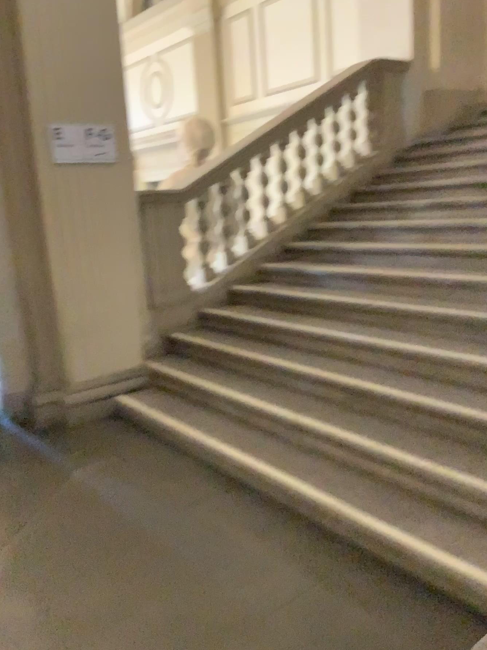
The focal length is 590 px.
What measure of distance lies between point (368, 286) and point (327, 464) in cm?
157

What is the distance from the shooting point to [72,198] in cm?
386

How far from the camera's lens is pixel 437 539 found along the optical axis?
2.17 meters

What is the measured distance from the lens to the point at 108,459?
11.1 ft

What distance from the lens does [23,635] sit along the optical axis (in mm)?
2023

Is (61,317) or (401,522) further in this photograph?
(61,317)

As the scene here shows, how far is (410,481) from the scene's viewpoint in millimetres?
2496

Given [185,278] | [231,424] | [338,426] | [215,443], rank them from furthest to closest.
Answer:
[185,278]
[231,424]
[215,443]
[338,426]

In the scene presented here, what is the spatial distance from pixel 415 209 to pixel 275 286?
1.33 m

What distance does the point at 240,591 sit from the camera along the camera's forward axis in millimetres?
2162

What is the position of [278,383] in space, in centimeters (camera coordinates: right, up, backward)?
(21, -35, -356)

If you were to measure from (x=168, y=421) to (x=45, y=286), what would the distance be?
1.26m

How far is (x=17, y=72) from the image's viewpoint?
3.76 m

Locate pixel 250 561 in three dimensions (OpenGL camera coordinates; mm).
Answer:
(30, -938, -2341)

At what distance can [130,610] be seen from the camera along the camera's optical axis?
2107mm

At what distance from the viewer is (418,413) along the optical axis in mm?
2848

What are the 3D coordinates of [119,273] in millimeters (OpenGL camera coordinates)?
(-868, 363, -4125)

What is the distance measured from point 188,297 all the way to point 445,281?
2076mm

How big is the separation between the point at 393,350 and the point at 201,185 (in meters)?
2.35

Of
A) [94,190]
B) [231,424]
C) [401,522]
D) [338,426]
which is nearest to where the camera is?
[401,522]

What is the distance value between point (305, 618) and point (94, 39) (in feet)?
11.7

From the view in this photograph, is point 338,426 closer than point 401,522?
No

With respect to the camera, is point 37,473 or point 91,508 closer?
point 91,508
